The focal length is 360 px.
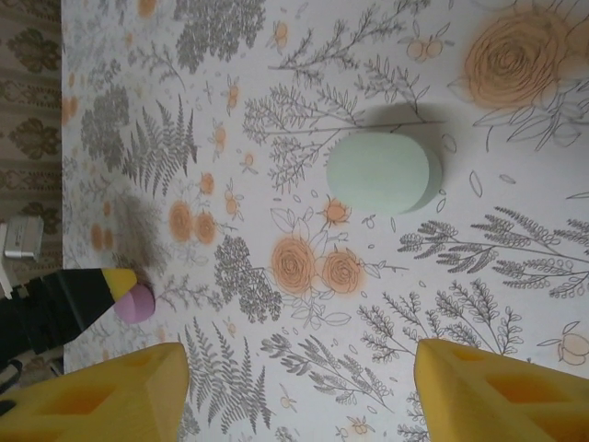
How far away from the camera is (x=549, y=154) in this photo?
0.504 ft

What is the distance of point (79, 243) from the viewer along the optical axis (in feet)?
1.76

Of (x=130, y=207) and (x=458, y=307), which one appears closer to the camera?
(x=458, y=307)

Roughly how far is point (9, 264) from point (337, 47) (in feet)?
1.12

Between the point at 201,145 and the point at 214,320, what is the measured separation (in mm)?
157

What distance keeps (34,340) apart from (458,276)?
1.139ft

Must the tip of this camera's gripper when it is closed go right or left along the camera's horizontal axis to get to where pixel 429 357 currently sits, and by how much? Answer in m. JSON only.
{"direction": "right", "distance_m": 0.030}

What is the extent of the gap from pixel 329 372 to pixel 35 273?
0.62 meters

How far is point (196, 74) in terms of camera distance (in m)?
0.32

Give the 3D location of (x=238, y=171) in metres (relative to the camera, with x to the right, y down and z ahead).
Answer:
(-0.047, -0.039, 0.289)

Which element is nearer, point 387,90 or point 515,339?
point 515,339

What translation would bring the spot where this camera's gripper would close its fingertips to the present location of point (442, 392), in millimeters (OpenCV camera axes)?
(31, 2, -15)

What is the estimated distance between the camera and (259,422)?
11.25 inches

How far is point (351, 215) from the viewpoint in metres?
0.22

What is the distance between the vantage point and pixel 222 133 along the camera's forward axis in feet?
0.98

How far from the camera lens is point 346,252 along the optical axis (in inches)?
8.86

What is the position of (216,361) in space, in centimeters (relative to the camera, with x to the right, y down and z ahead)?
(-7.2, 12.6, 32.0)

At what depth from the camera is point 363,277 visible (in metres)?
0.22

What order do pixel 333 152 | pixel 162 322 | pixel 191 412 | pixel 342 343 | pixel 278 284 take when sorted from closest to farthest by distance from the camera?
pixel 333 152 < pixel 342 343 < pixel 278 284 < pixel 191 412 < pixel 162 322

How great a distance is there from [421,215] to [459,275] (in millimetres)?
37

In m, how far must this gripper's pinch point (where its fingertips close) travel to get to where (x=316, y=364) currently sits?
0.16

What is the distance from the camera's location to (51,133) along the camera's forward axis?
61.8 cm

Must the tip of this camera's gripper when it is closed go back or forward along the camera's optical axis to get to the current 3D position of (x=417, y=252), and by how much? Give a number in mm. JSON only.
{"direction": "forward", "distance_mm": 101}

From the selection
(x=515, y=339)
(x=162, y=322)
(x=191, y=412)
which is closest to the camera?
(x=515, y=339)

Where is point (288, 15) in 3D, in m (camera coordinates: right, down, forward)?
(-0.006, -0.142, 0.247)

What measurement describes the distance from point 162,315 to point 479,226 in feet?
1.07

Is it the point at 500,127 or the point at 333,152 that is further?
the point at 333,152
